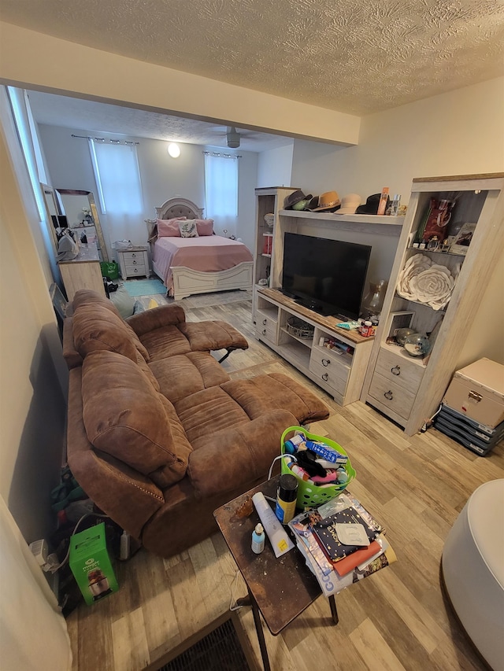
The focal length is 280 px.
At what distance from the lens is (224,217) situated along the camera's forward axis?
661cm

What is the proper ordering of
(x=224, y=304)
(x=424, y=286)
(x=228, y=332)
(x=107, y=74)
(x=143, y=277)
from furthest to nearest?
(x=143, y=277) > (x=224, y=304) > (x=228, y=332) > (x=424, y=286) > (x=107, y=74)

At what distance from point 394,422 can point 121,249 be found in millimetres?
5252

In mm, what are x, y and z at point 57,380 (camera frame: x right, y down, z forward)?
(-1413, 325, 2025)

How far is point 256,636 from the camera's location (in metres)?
1.09

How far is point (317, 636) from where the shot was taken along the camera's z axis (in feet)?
3.59

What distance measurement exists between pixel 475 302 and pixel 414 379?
61 centimetres

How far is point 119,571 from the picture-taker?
126 centimetres

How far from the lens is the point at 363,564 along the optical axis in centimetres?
84

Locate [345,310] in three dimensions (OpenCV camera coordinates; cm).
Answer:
(78, -21, 235)

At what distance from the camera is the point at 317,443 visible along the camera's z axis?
1046mm

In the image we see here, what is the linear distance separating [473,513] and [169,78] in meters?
2.68

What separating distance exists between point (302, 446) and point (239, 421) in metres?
0.57

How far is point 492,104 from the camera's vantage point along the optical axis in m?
1.59

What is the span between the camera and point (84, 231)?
4875mm

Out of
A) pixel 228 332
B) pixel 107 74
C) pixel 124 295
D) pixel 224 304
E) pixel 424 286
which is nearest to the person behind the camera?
pixel 107 74

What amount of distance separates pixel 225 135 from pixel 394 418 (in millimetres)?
5071

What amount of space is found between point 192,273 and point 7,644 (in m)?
4.28

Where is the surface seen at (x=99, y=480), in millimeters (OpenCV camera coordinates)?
(-493, 469, 905)

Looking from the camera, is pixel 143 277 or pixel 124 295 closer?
pixel 124 295

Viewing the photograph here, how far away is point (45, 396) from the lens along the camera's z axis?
168cm

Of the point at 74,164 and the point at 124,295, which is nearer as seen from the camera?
the point at 124,295

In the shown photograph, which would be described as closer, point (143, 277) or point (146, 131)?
point (146, 131)
